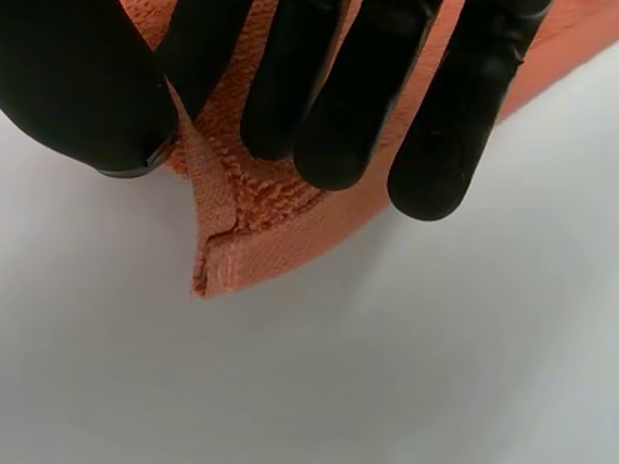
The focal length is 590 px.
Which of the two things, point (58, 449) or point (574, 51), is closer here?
point (58, 449)

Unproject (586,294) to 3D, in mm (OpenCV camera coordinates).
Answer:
(97, 22, 219)

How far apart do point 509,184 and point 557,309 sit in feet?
0.15

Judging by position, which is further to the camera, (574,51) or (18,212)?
(574,51)

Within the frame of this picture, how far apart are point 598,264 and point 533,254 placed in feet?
0.09

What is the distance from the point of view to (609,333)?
0.22 meters

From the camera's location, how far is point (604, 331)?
217 millimetres

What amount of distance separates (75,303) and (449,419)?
0.419 ft

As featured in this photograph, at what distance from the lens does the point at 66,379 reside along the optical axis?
18.5 centimetres

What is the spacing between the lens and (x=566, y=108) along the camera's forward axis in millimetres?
242

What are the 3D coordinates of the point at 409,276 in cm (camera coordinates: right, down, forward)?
(3.3, 1.5, 20.1)

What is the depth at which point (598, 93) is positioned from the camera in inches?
9.88

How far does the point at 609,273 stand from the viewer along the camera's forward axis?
0.23m

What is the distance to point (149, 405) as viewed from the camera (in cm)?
18.4

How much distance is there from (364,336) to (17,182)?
0.13 metres

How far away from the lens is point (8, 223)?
0.19 m

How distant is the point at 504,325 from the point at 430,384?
3.3 cm

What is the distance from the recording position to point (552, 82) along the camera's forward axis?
9.53 inches

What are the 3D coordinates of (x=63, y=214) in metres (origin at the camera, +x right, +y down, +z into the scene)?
(-0.086, -0.006, 0.197)

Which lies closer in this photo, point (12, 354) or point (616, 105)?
point (12, 354)

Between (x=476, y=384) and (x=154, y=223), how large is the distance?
0.12m
